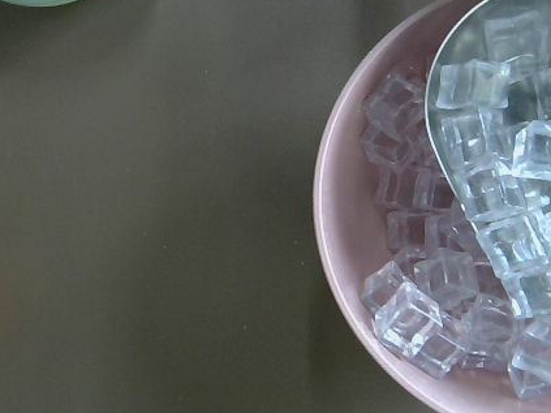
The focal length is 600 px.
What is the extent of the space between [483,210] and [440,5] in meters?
0.092

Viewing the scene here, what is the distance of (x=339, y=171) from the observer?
287 mm

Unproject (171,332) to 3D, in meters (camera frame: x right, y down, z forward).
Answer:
(-0.061, 0.074, 0.351)

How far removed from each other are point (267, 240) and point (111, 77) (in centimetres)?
14.3

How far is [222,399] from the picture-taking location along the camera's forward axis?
34.2cm

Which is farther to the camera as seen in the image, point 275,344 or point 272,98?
point 272,98

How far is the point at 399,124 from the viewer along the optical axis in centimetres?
29.8

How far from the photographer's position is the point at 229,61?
376mm

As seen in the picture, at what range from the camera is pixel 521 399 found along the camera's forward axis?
28.1 cm

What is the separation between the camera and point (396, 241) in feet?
1.081

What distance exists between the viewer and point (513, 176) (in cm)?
26.3

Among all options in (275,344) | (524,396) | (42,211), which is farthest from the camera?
(42,211)

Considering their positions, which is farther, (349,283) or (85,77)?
(85,77)

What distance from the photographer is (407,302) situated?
10.48 inches

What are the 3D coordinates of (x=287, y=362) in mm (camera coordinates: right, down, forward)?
(7, 89, 343)

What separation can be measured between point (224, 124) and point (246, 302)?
0.109 m

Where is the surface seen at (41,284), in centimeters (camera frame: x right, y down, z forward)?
(-14.1, 4.7, 36.1)

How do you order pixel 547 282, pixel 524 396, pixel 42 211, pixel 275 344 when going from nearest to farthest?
pixel 547 282 < pixel 524 396 < pixel 275 344 < pixel 42 211

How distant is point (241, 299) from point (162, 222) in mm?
67

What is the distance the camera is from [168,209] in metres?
0.363

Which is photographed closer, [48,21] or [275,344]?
[275,344]

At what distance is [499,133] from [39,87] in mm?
276

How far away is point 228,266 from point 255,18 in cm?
15.6
